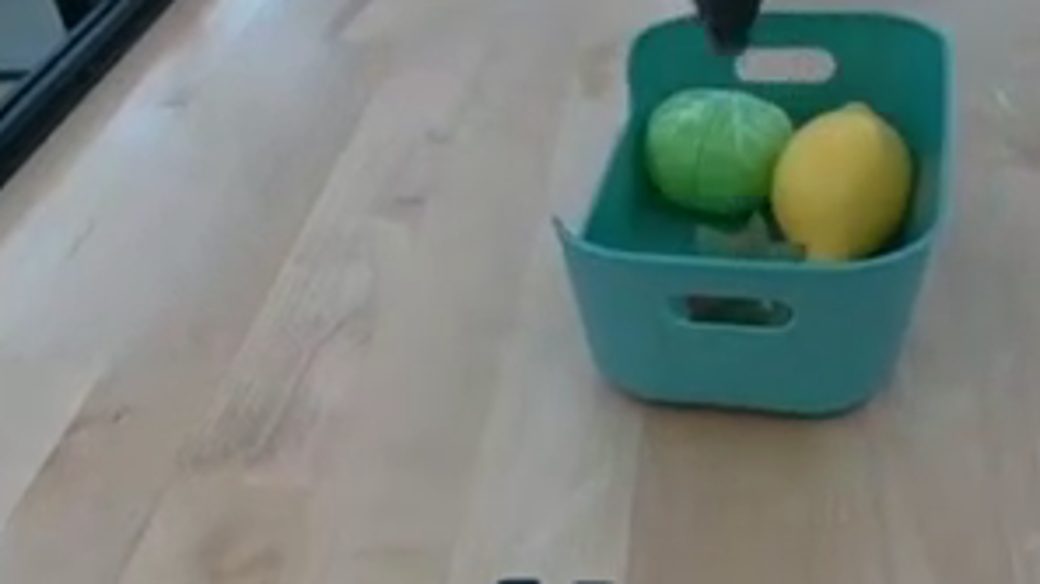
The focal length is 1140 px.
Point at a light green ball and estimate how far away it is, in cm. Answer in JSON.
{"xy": [712, 148], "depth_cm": 38.3}
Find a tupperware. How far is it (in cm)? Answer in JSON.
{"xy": [754, 330], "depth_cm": 30.5}
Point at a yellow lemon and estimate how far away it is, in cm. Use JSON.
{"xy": [842, 176], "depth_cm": 35.6}
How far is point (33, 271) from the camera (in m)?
0.461
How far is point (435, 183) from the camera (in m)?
0.464
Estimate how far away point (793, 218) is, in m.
0.367
